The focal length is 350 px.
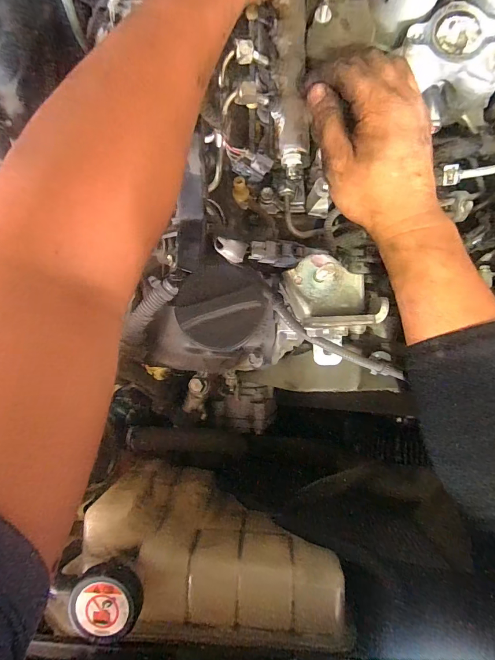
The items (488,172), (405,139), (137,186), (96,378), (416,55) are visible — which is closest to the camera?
(96,378)

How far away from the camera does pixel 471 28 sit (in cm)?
28.5

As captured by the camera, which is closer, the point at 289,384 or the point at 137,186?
the point at 137,186

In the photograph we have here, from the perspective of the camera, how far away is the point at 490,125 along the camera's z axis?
0.364 meters

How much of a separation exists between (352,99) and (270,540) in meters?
0.358

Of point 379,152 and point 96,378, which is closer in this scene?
point 96,378

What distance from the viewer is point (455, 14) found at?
0.287 metres

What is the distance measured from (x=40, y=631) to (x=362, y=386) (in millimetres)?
312

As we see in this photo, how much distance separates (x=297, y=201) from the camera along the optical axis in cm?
36.2

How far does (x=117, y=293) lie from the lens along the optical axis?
0.659ft

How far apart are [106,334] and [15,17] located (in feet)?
1.095

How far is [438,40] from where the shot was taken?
0.291 metres

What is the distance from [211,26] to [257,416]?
1.214 ft

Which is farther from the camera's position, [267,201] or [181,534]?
[267,201]

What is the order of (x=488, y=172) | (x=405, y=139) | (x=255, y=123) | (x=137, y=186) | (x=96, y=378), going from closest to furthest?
(x=96, y=378)
(x=137, y=186)
(x=405, y=139)
(x=488, y=172)
(x=255, y=123)

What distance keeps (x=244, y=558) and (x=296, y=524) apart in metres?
0.087

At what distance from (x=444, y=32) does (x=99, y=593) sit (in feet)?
1.662

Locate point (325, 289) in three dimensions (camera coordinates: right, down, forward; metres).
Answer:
(0.052, -0.027, 0.237)

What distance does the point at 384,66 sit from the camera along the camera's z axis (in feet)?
0.892

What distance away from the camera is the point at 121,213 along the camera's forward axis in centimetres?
19.5

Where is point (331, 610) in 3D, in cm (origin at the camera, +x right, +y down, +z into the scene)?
(6.2, 21.0, 26.4)

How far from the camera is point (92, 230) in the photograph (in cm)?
18.4

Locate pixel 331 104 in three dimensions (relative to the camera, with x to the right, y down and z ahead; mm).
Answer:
(67, -180, 282)
